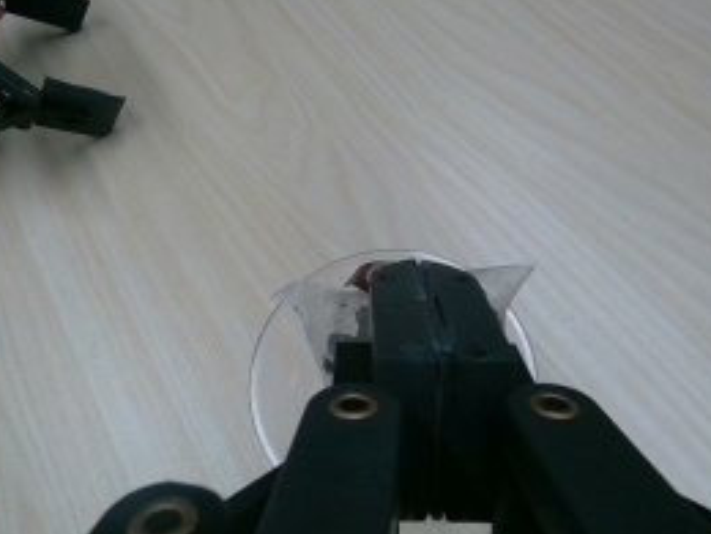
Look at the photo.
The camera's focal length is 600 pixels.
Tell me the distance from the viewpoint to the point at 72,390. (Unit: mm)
Roughly 253 millimeters from the viewpoint.
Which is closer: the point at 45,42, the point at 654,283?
That would be the point at 654,283.
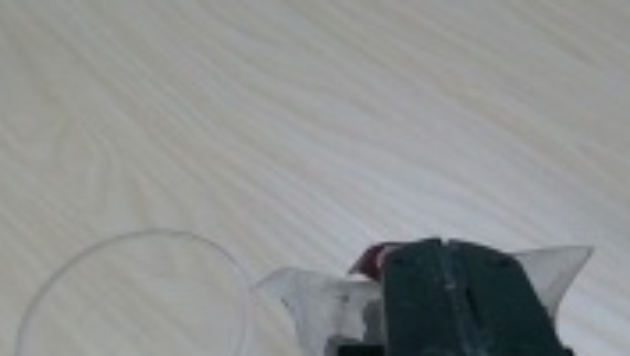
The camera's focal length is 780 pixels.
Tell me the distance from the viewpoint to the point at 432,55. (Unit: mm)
Roughly 437 millimeters from the viewpoint.
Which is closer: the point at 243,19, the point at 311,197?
That would be the point at 311,197.
